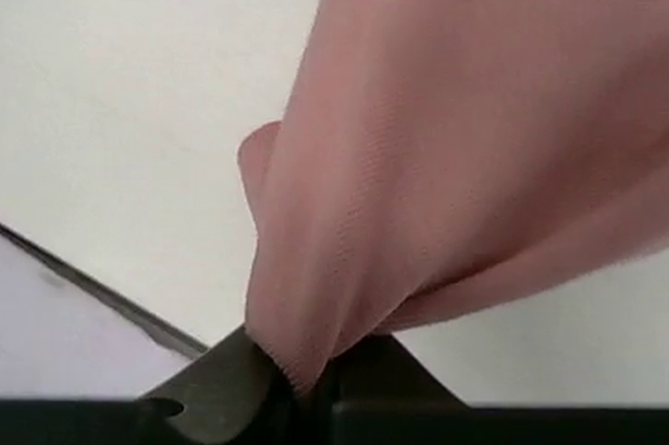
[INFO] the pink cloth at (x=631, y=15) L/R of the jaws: right
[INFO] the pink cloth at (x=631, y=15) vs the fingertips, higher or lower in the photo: higher
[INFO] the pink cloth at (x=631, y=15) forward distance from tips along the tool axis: 8 centimetres
